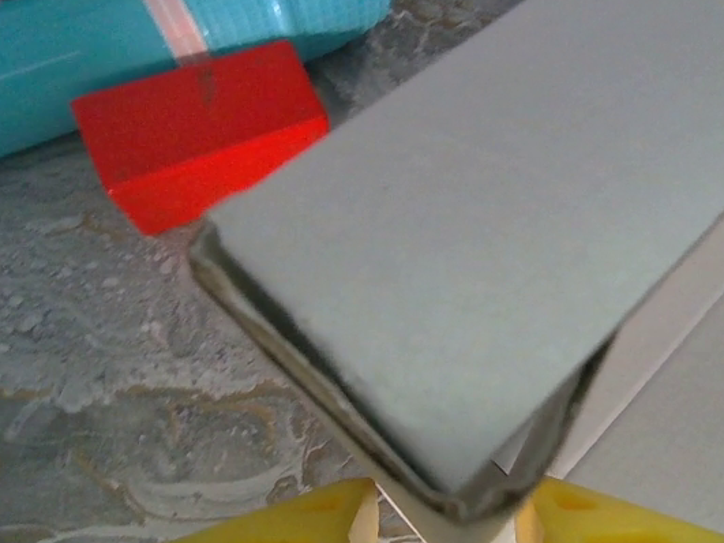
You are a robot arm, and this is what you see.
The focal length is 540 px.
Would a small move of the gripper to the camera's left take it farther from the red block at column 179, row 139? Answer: no
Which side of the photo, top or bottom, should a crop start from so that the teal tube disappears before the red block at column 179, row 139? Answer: top
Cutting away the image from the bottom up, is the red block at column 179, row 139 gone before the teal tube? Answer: yes
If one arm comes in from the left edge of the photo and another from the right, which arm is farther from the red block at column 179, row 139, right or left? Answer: right
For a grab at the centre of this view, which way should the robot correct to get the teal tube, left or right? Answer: left
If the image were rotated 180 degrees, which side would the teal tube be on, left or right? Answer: right
